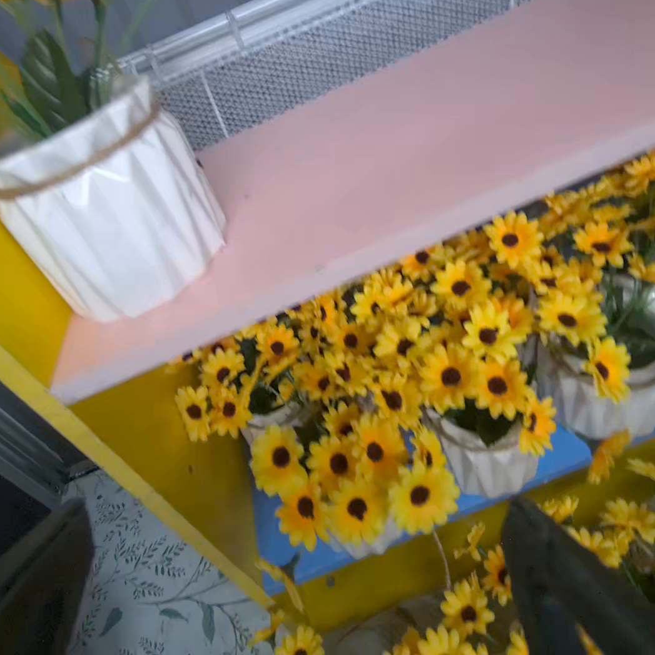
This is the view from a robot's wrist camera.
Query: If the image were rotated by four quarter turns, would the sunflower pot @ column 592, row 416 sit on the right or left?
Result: right
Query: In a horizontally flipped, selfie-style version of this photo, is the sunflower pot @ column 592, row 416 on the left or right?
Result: left
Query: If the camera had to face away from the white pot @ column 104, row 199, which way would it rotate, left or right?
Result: right
